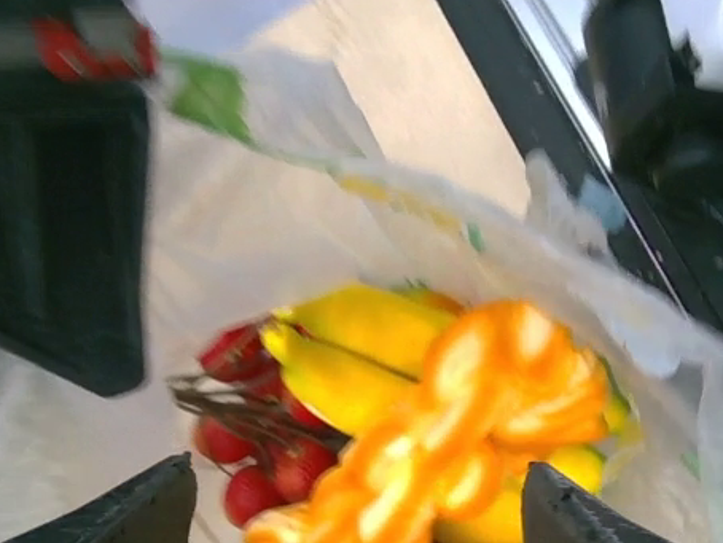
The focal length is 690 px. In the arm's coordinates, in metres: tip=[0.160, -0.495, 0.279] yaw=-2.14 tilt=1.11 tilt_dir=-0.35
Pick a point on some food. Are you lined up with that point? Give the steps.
Food: pixel (427, 438)
Going straight down, the gripper lands at: (561, 501)
Gap right in the picture ≈ -0.033 m
Gap up in the picture ≈ 0.024 m
Picture right, in the arm's axes = (cos(yaw), sin(yaw)) = (cos(-2.14), sin(-2.14)) = (-0.539, -0.842)
Picture up, in the arm's axes = (-sin(yaw), cos(yaw)) = (0.842, -0.539)
Move = gap right * picture right + gap up * picture up = -0.033 * (-0.539, -0.842) + 0.024 * (0.842, -0.539) = (0.038, 0.015) m
Goal = tip + move = (0.160, -0.495) + (0.038, 0.015) = (0.198, -0.480) m
Distance to move = sqrt(0.038^2 + 0.015^2) = 0.041 m
Lined up (within 0.02 m)? 0.041 >= 0.02, so no
